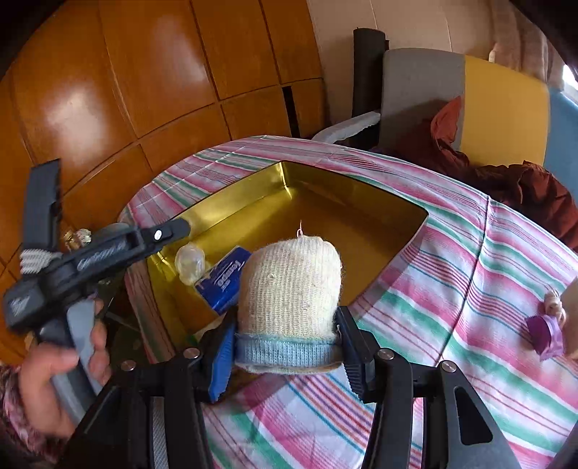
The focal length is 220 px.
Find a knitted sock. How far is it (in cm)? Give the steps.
Position in the image: (292, 279)
Endpoints: (238, 304), (337, 305)
Span in pixels = sqrt((337 - 238)^2 + (305 - 304)^2) = 99 px
True span ≈ 4.9 cm
Distance from the camera = focal length * true span / span in pixels = 220 * 4.9 / 99 = 10.9 cm
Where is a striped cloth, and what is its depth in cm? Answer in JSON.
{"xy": [446, 308], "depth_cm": 17.3}
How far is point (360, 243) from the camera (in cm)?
26.1
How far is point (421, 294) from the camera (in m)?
0.192
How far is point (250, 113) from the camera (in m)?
0.896
